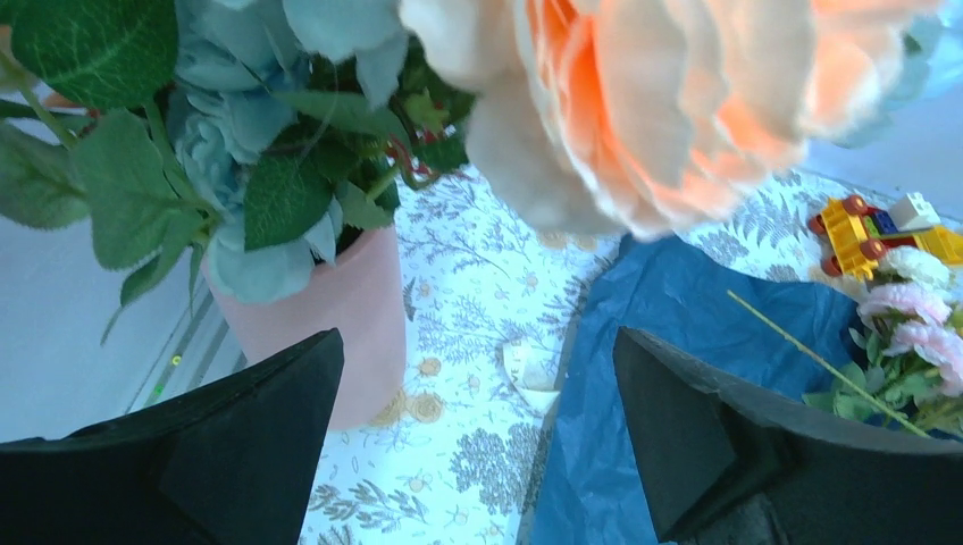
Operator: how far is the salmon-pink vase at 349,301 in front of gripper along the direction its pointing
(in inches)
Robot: 2.3
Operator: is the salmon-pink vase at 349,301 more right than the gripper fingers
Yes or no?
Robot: no
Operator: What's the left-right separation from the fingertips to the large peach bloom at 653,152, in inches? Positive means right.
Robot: 1.0
